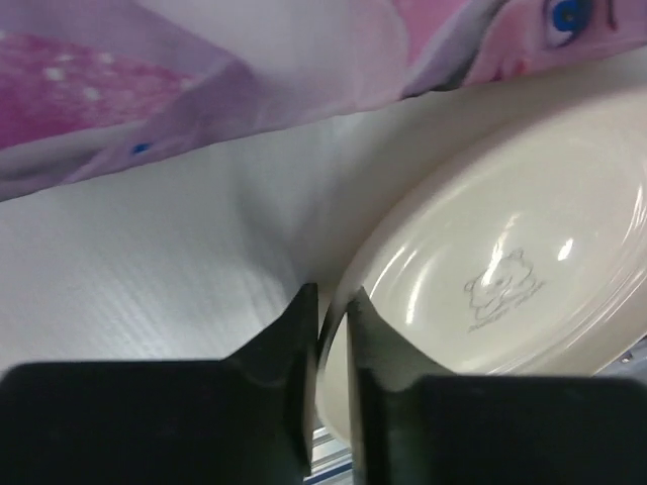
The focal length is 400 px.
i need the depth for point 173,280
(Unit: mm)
Around 124 mm
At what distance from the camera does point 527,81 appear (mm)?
Around 121 mm
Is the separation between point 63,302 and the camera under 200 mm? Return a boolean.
True
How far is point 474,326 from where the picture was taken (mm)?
Around 197 mm
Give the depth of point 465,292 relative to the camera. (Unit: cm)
Around 17.6 cm
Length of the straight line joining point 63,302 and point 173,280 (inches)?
Around 1.2 in
